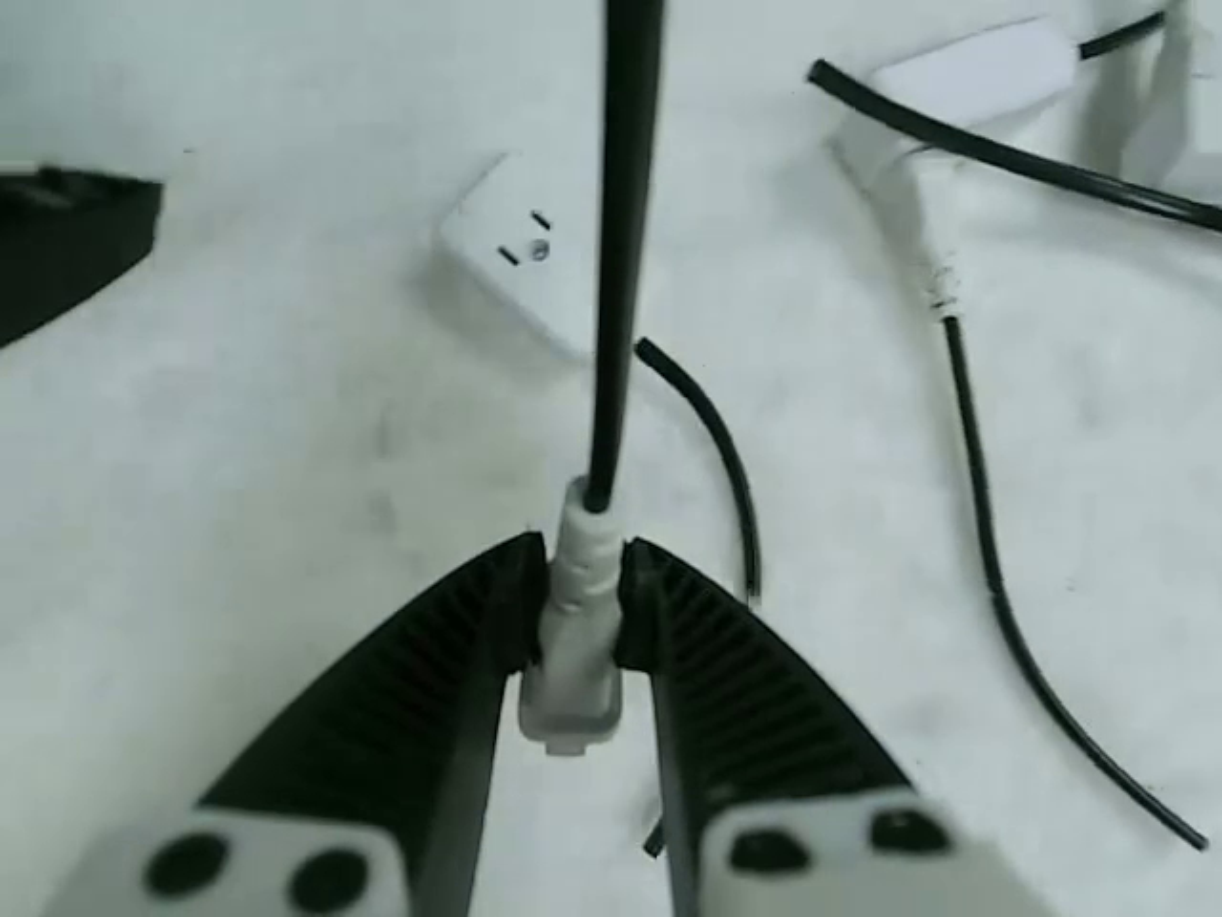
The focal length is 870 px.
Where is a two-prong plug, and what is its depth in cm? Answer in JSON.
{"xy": [569, 667], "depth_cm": 13.0}
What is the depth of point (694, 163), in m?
0.247
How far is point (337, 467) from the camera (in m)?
0.232
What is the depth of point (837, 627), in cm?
20.2
